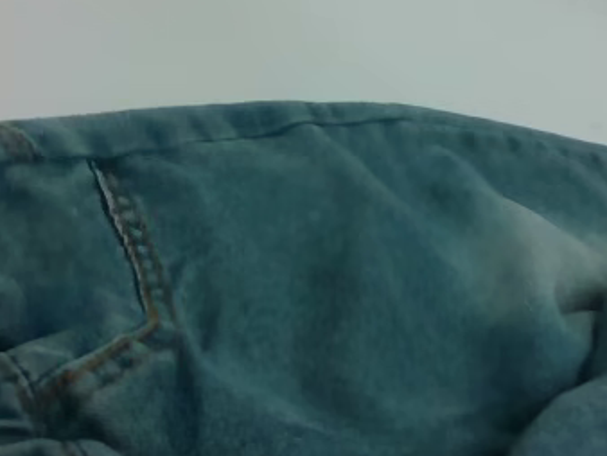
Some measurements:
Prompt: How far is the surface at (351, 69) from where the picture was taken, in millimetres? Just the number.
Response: 482

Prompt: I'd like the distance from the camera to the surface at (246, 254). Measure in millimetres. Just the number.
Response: 338

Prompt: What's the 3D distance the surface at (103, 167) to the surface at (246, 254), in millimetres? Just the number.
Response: 52

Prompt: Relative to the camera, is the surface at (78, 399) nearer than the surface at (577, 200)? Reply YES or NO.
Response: YES

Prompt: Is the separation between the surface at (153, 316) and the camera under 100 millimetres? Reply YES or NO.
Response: NO

